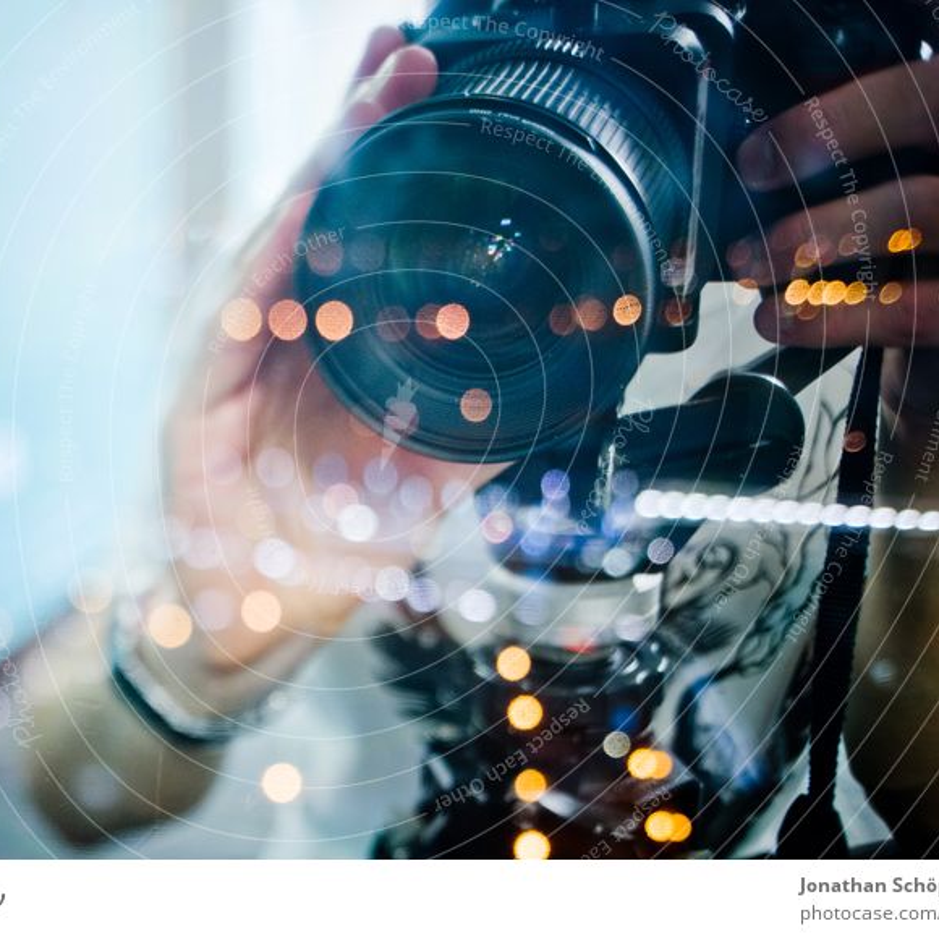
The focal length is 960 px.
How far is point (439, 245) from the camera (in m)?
0.227
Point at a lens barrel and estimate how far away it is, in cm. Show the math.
Location: (497, 254)
Opposite edges: (387, 436), (614, 67)
Size in the image = sqrt((614 - 387)**2 + (436 - 67)**2) = 433 px
Physical size ~ 10.2 cm
Distance = focal length * physical size / size in the image = 960 * 10.2 / 433 = 22.6 cm
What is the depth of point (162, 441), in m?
0.226
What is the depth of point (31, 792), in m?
0.230
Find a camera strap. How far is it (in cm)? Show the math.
Location: (839, 630)
Opposite edges: (810, 854), (868, 348)
Size in the image = sqrt((868 - 810)**2 + (854 - 348)**2) = 509 px
Physical size ~ 12.9 cm
Distance = focal length * physical size / size in the image = 960 * 12.9 / 509 = 24.3 cm
